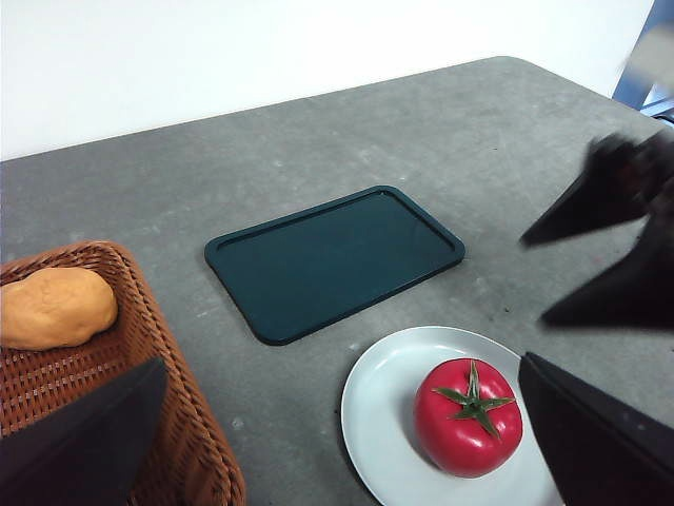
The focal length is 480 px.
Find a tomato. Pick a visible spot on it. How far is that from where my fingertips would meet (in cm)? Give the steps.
Where the fingertips would meet: at (348, 368), depth ≈ 12.3 cm
Tomato: at (467, 411), depth ≈ 34.9 cm
Ahead = object depth - fingertip depth = 34.9 - 12.3 = 22.6 cm
Right of the fingertips ≈ 8.8 cm
Down from the fingertips ≈ 8.5 cm
Total distance = √(ahead² + right² + down²) = √(22.6² + 8.8² + 8.5²) = 25.7 cm
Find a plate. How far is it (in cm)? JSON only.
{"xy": [392, 464], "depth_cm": 37.0}
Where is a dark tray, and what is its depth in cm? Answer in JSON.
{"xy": [300, 271], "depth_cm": 51.7}
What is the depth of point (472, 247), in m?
0.582
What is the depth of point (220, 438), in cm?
31.3
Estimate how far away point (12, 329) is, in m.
0.364
